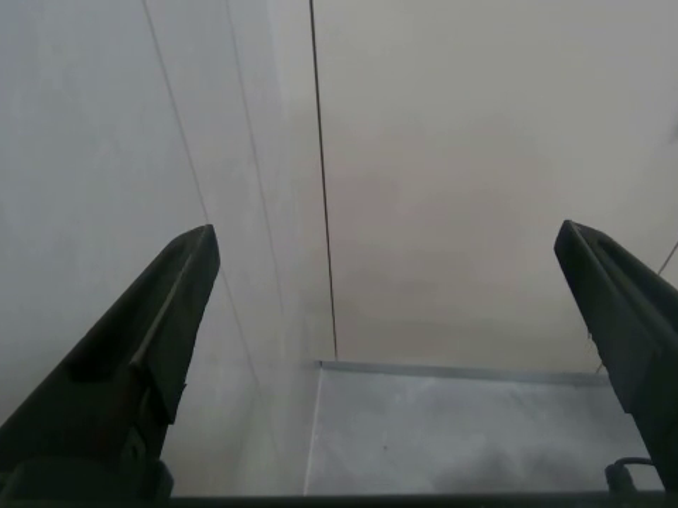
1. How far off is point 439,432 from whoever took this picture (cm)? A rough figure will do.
72
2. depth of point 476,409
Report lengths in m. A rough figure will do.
0.74
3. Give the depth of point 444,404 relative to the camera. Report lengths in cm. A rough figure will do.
75
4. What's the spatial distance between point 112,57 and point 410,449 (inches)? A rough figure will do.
27
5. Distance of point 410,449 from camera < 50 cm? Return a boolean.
False
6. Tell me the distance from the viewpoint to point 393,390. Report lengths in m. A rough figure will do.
0.77
